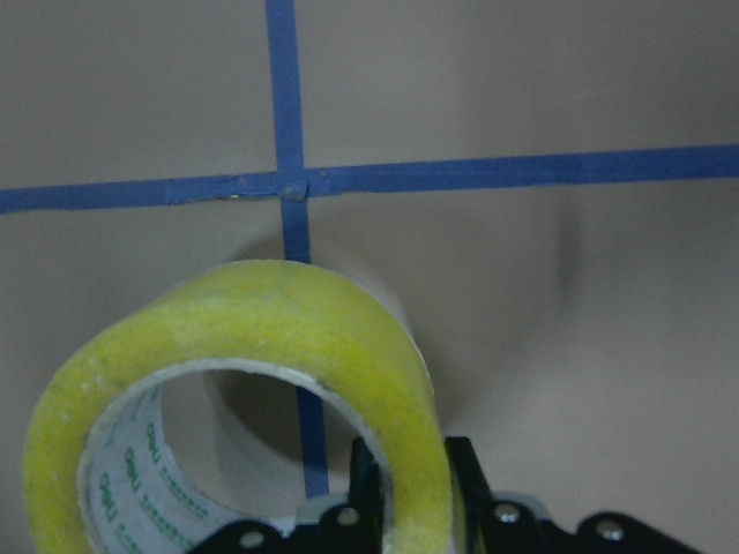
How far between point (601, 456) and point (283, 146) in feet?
0.525

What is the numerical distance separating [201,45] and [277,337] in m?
0.125

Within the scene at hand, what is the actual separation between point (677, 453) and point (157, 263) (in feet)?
0.672

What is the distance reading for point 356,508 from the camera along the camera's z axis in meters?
0.116

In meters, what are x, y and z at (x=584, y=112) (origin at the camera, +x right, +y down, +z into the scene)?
(0.068, -0.053, 0.169)

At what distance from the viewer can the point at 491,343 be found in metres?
0.192

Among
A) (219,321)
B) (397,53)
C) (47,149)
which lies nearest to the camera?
(219,321)

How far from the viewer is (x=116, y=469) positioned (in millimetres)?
144

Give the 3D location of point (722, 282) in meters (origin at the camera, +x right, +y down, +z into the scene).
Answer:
(0.113, 0.001, 0.173)

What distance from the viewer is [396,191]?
0.186m

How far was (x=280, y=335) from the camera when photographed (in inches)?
4.59

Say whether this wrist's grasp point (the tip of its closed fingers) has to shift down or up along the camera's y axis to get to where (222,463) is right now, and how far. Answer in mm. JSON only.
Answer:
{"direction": "down", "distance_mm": 20}

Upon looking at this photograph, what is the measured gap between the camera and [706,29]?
0.518ft

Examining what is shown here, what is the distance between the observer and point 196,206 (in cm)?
20.3

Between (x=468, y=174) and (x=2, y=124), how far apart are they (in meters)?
0.183

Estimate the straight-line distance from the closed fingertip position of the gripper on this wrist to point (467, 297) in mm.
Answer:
63

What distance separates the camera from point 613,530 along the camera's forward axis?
103 millimetres

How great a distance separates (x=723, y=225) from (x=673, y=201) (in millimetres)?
17

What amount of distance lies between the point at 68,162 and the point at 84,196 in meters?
0.014

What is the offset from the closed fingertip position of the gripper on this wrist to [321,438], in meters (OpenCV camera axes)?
(-0.032, 0.006, 0.054)

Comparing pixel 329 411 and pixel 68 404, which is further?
pixel 329 411

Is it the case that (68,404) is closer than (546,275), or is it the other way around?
(68,404)

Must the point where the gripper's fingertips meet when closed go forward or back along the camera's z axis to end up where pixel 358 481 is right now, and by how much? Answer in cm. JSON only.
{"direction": "back", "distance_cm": 2.9}

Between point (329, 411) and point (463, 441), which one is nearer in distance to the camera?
point (463, 441)

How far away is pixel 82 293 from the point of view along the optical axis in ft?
0.727

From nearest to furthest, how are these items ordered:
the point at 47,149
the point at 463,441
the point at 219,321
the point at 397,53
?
the point at 219,321 < the point at 463,441 < the point at 397,53 < the point at 47,149

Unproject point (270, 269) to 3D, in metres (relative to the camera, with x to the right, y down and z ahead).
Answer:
(-0.030, -0.003, 0.160)
